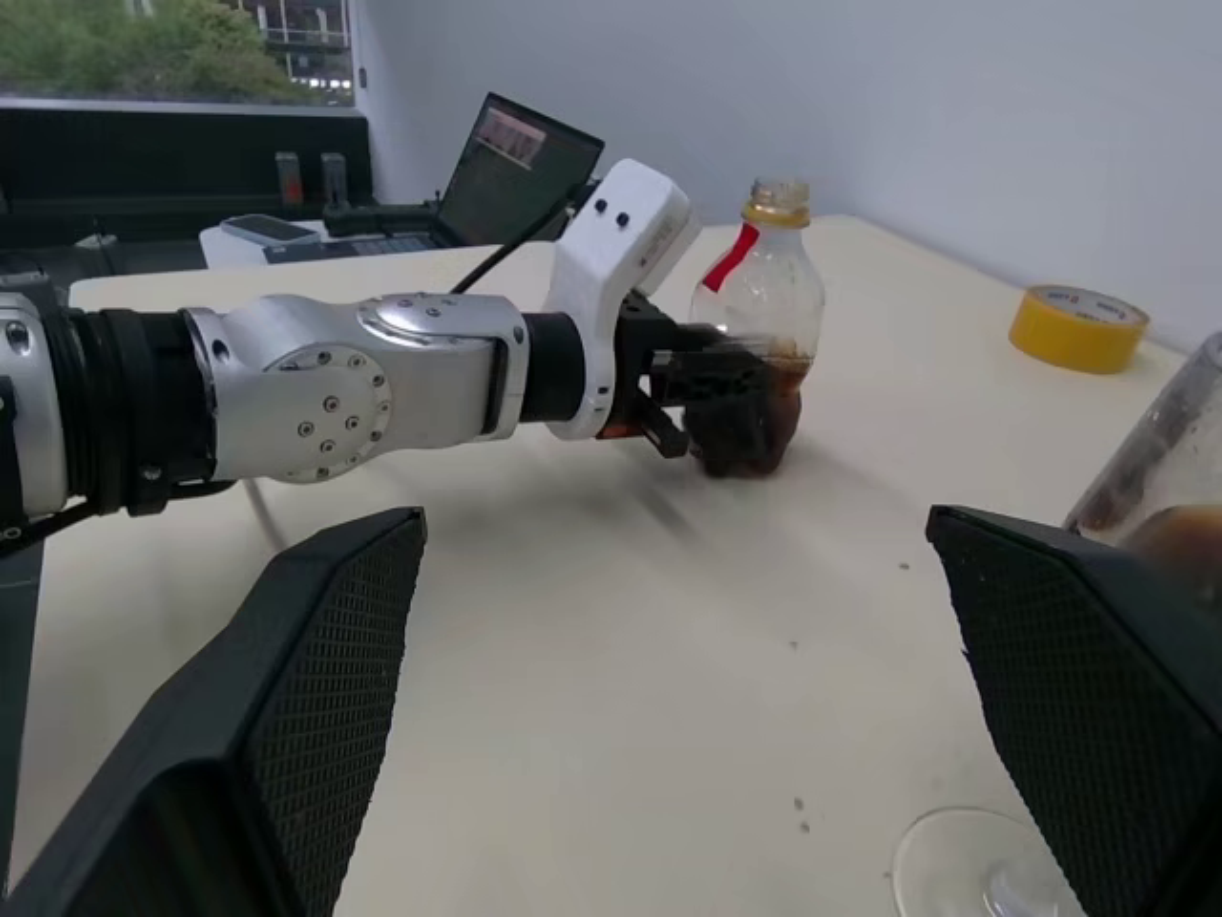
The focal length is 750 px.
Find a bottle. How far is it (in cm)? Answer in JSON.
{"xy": [760, 291], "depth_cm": 34.0}
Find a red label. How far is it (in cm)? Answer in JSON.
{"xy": [749, 237], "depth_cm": 34.6}
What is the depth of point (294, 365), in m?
0.247
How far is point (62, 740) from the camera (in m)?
0.232
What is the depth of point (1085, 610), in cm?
7.1
